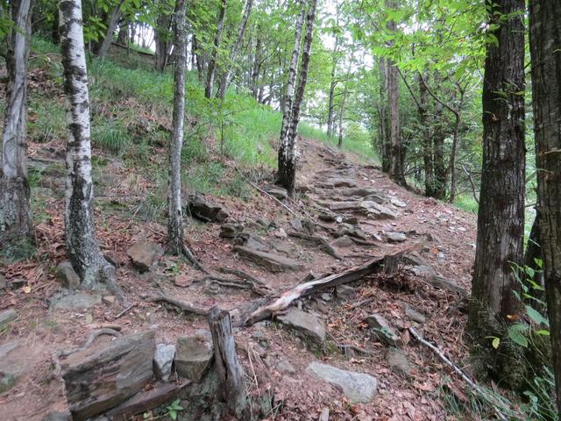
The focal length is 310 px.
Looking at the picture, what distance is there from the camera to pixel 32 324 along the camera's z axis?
9.80 feet

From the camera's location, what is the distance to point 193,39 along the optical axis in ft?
47.0

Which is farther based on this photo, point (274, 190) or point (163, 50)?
point (163, 50)

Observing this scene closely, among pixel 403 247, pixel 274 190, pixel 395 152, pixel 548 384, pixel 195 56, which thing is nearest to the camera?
pixel 548 384

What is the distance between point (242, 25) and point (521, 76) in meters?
8.74

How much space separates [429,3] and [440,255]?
4.28 metres

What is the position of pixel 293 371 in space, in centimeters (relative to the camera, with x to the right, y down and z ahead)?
(12, 151, 294)

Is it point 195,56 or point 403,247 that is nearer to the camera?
point 403,247

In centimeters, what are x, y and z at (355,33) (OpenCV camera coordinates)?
(109, -258, 456)

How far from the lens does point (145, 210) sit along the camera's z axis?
5.28 metres

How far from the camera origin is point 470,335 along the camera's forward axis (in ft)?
12.1

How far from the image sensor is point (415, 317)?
4059 millimetres

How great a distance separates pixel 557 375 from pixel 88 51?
11.1 metres

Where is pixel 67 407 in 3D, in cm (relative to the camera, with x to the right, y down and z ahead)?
(-157, 145, 231)

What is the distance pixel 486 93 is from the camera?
3.41 m

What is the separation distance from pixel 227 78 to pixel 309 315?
757 centimetres

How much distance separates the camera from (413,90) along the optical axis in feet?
44.2

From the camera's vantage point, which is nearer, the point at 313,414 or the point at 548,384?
the point at 313,414

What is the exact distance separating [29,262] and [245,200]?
4253mm

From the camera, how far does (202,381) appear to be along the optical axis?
2.58 metres

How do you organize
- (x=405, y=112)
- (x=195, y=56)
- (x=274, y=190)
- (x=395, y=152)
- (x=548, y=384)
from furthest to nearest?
(x=195, y=56), (x=405, y=112), (x=395, y=152), (x=274, y=190), (x=548, y=384)

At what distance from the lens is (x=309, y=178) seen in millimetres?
11234

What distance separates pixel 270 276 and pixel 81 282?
245 cm
